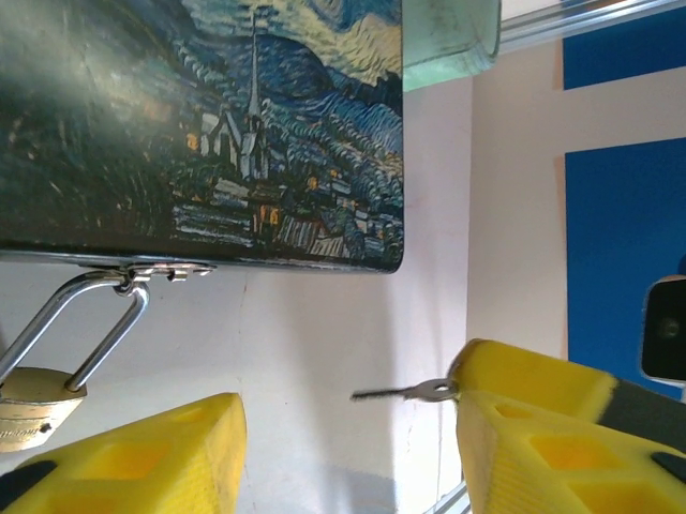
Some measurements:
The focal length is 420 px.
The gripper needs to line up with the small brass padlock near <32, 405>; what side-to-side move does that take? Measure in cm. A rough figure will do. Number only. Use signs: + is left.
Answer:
9
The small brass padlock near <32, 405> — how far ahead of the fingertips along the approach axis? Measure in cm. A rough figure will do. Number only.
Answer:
2
